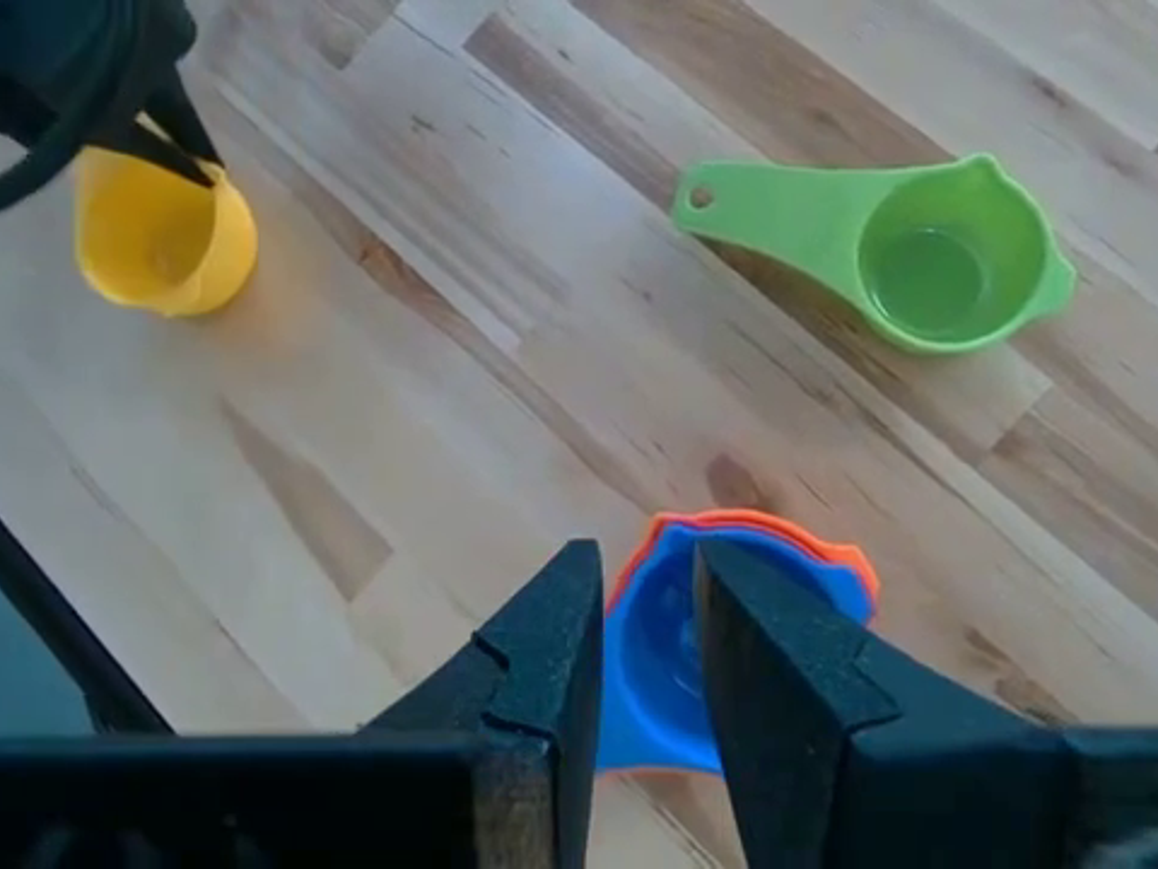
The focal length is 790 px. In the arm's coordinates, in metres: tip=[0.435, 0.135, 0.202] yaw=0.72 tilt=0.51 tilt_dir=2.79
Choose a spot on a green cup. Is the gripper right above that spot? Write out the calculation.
Green cup: pixel (930, 261)
Spot straight below the gripper: (743, 528)
Offset right in the image: about 0.072 m
Offset up in the image: about 0.102 m
Image right, in the arm's axes = (cos(yaw), sin(yaw)) = (cos(0.72), sin(0.72)) = (0.752, 0.659)
Image up, in the arm's axes = (-sin(yaw), cos(yaw)) = (-0.659, 0.752)
Move = offset right * image right + offset up * image up = 0.072 * (0.752, 0.659) + 0.102 * (-0.659, 0.752) = (-0.013, 0.124) m
Target = tip + move = (0.435, 0.135) + (-0.013, 0.124) = (0.422, 0.259) m
Distance to move = sqrt((-0.013)^2 + 0.124^2) = 0.125 m
Lined up (within 0.02 m)? 0.125 >= 0.02, so no
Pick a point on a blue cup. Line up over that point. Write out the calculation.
Blue cup: pixel (657, 650)
Spot straight below the gripper: (743, 528)
Offset right in the image: about -0.026 m
Offset up in the image: about -0.040 m
Image right, in the arm's axes = (cos(yaw), sin(yaw)) = (cos(0.72), sin(0.72)) = (0.752, 0.659)
Image up, in the arm's axes = (-sin(yaw), cos(yaw)) = (-0.659, 0.752)
Move = offset right * image right + offset up * image up = -0.026 * (0.752, 0.659) + (-0.040) * (-0.659, 0.752) = (0.007, -0.047) m
Target = tip + move = (0.435, 0.135) + (0.007, -0.047) = (0.442, 0.088) m
Distance to move = sqrt(0.007^2 + (-0.047)^2) = 0.048 m
Lined up before moving (within 0.02 m)? 0.048 >= 0.02, so no
